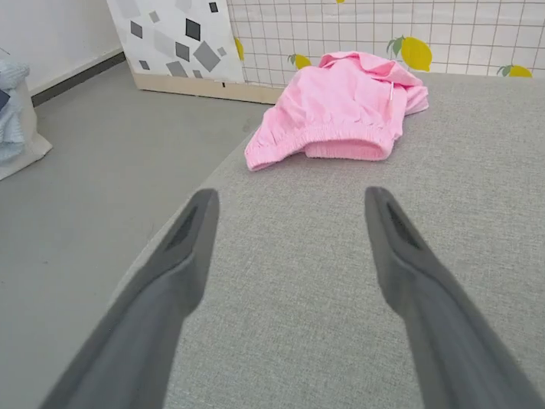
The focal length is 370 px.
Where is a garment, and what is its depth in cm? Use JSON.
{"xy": [347, 99], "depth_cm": 37.5}
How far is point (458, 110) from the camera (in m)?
0.414
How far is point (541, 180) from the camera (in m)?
0.307
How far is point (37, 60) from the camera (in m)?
1.608
